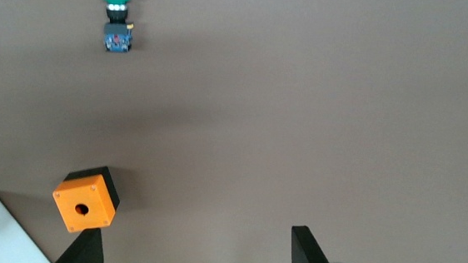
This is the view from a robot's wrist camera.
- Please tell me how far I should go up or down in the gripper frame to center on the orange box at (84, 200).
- It's 11.5 centimeters down in the gripper's frame.
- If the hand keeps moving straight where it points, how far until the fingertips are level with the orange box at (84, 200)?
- Approx. 33.4 centimeters.
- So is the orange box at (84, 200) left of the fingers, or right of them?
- Looks like left.
